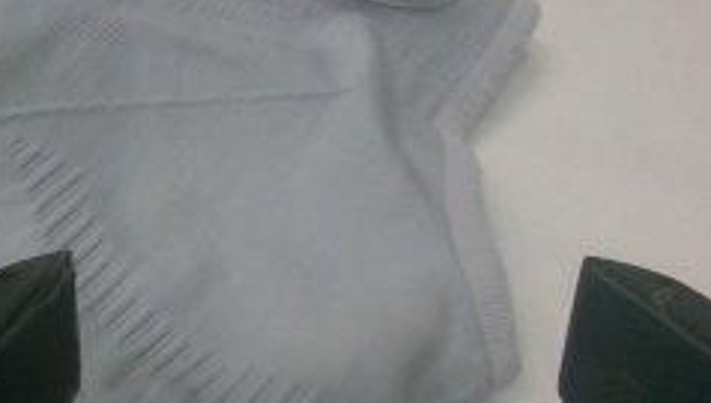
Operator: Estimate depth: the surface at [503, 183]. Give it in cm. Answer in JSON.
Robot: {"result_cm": 25.2}
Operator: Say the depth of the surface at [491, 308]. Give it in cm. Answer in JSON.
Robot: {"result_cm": 20.8}
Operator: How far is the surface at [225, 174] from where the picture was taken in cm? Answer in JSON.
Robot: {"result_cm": 21.9}
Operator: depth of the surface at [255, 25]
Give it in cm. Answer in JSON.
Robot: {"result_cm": 26.4}
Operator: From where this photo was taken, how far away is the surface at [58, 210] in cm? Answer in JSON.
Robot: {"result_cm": 19.2}
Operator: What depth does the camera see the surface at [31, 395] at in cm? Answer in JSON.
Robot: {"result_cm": 7.1}
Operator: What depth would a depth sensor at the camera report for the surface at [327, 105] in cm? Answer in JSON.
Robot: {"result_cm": 24.9}
